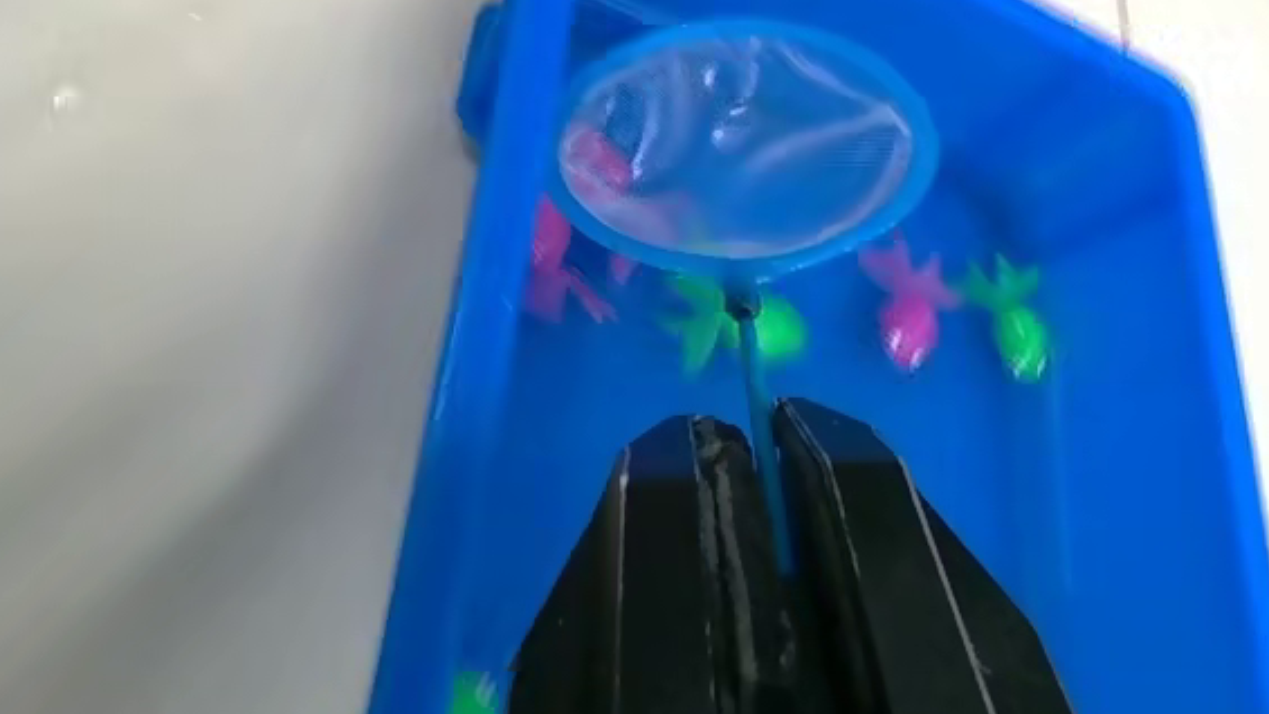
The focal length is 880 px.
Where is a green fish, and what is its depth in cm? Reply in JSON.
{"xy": [1025, 346], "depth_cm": 25.0}
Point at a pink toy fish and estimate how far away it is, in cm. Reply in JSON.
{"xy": [915, 290], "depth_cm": 24.6}
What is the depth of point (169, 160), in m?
0.18
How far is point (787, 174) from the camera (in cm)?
17.2
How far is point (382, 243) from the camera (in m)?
0.19
